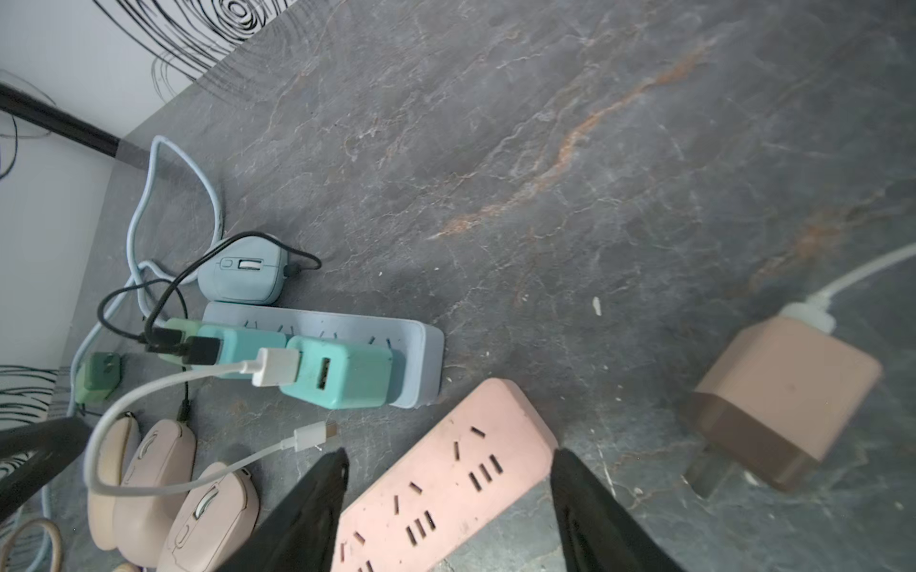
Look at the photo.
If the pink power strip and the wireless mouse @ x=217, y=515 were packed in a box in reverse order from how the photo shows them, which side would the pink power strip be on, right or left?
Answer: Left.
Facing the same way as the lens, would the wireless mouse be off to your right or left?
Answer: Left.
Sorting items by how far they are from the camera, farthest first, does the teal adapter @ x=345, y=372 come after the wireless mouse?
Answer: Yes.
Suppose the teal adapter and the wireless mouse were aligned directly in front of the lens, one behind the other. Which would be hidden, the wireless mouse or the teal adapter?
Answer: The wireless mouse.
